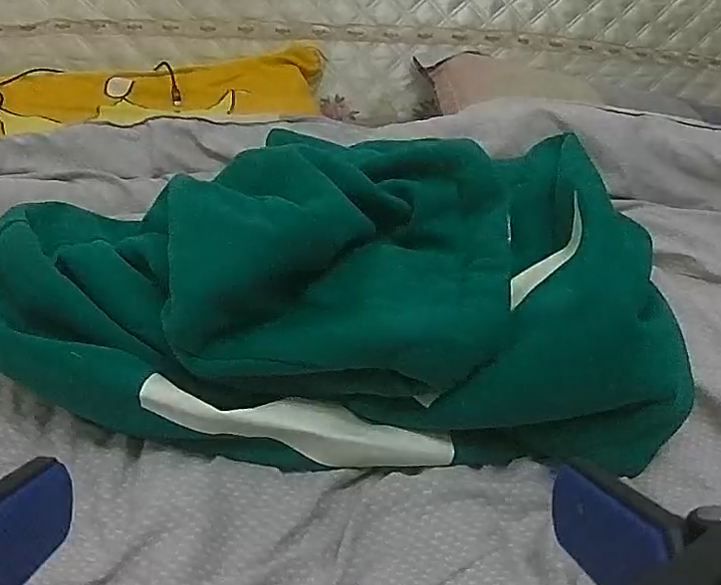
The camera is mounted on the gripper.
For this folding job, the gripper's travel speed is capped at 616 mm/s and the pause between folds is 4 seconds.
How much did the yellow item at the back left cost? I can't tell from the photo what the yellow item cost.
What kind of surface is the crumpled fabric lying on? It is lying on a bed with a light grey cover.
How far does the camera sit from point <510, 71>? approx. 1167 mm
How far is the crumpled green garment at pixel <317, 305> from where the picture was taken? approx. 457 mm
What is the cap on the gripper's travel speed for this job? The gripper's travel speed is capped at 616 mm/s.
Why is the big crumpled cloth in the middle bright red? It isn't red; the crumpled cloth is dark green with some white strips.
